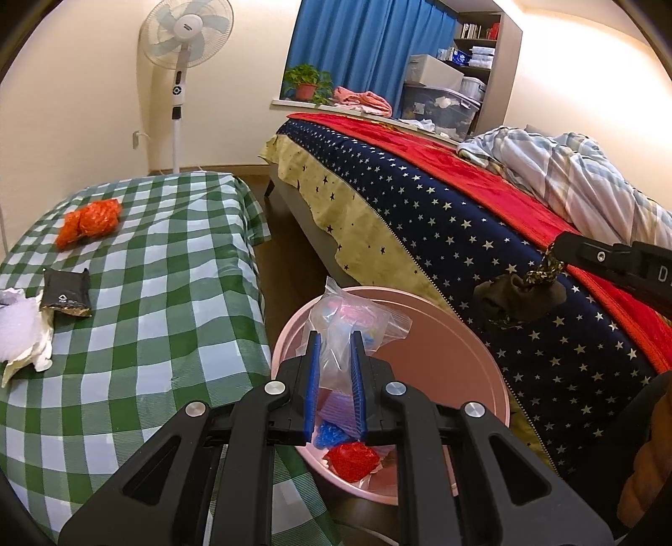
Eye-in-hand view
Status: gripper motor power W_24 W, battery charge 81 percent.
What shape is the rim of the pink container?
The rim of the pink container is round.
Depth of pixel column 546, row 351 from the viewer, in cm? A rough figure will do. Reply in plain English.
The range from the camera to pixel column 546, row 351 is 19 cm.
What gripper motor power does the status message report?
The reported gripper motor power is W_24 W.
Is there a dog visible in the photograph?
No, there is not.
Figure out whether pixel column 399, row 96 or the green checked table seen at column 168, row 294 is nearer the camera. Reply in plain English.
The nearer to the camera, of the green checked table seen at column 168, row 294 and pixel column 399, row 96, is the green checked table seen at column 168, row 294.
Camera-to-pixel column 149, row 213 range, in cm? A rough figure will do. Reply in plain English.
Along the camera's viewing axis, pixel column 149, row 213 is 33 cm out.
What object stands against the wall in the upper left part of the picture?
It is a white pedestal fan.
